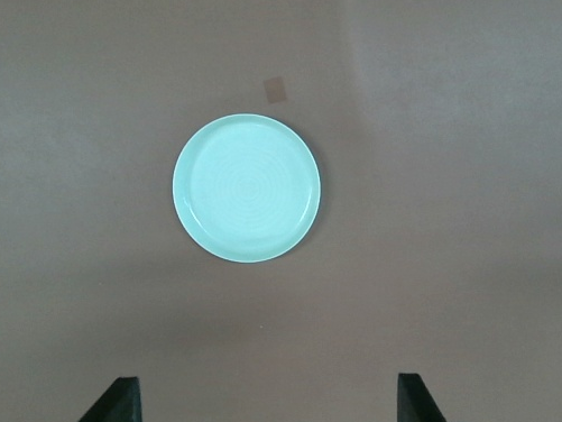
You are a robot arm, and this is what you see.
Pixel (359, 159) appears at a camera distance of 54.5 centimeters.
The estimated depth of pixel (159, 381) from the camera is 60.0 centimeters.
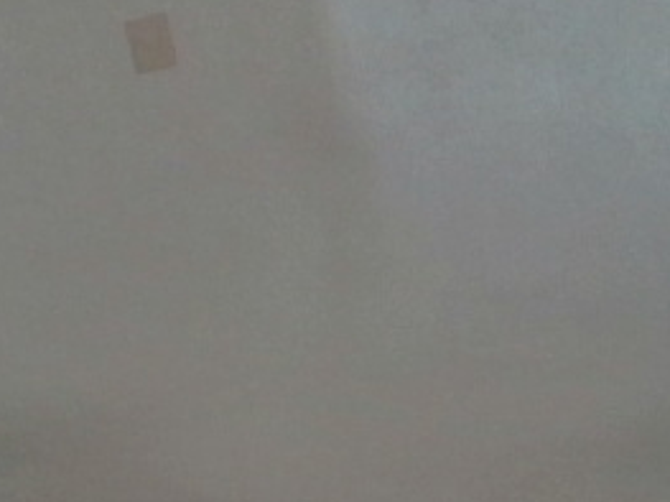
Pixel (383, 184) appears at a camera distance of 56.7 centimeters.
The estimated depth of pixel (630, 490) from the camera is 58.7 centimeters.
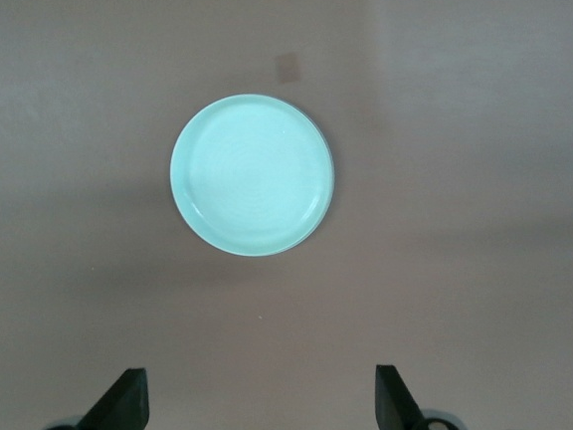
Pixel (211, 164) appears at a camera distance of 45.4 centimeters.
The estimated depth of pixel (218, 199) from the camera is 46.3 centimeters.
